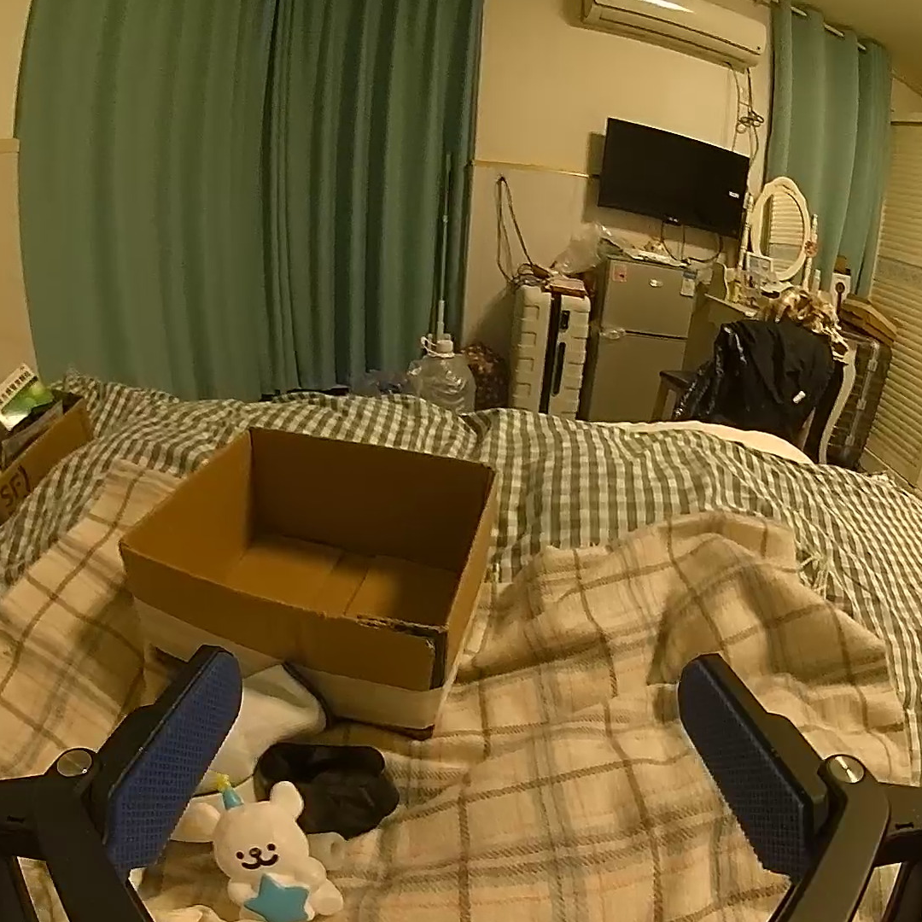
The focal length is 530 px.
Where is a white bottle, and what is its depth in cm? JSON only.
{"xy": [441, 376], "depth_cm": 180.9}
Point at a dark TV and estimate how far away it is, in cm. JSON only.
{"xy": [655, 172], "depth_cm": 189.9}
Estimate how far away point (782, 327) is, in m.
1.286
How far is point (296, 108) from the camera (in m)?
1.793
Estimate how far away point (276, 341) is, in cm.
229.7
